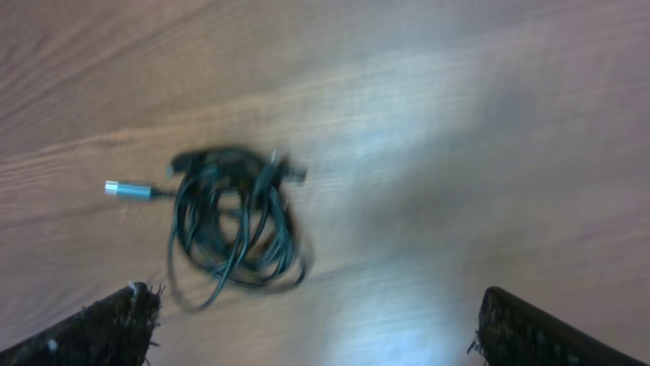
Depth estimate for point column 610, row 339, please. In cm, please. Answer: 25.9 cm, roughly.
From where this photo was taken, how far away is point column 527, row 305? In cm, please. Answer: It's 8.0 cm away.
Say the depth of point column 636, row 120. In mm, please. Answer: Its depth is about 243 mm.
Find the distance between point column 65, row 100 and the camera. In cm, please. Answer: 35.9 cm.
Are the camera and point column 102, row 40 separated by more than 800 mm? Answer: No
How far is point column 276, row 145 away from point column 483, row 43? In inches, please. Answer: Somewhere around 7.7 in.
